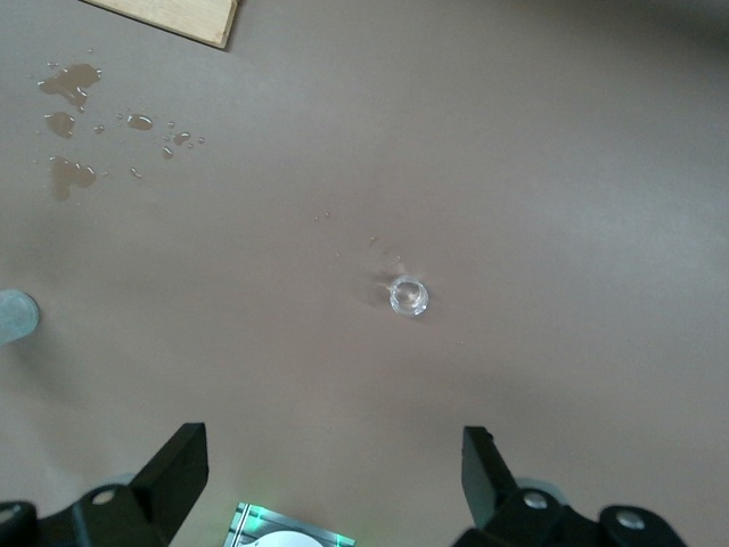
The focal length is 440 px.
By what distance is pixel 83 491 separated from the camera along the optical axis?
2.268 feet

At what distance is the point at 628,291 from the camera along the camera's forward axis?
0.625m

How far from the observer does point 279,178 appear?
1.993 ft

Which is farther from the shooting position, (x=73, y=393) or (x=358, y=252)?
(x=73, y=393)

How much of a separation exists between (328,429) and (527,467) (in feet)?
1.026

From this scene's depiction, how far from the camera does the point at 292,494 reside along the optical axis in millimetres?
689

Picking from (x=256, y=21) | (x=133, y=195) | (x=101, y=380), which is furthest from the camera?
(x=101, y=380)

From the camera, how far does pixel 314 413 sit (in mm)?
665

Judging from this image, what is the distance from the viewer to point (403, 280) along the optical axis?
629 millimetres

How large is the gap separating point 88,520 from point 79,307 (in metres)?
0.656

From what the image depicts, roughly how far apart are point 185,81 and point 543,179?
0.504 metres

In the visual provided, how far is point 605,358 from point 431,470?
310mm

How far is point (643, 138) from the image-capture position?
59.0 cm

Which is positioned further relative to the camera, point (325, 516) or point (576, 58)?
point (325, 516)

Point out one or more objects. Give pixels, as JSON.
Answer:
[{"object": "small clear glass", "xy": [407, 296]}]

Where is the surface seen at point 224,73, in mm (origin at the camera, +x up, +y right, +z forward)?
(270, -191, 585)

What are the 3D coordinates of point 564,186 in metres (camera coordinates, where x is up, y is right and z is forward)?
(0.123, 0.270, 0.603)

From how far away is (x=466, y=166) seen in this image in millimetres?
600
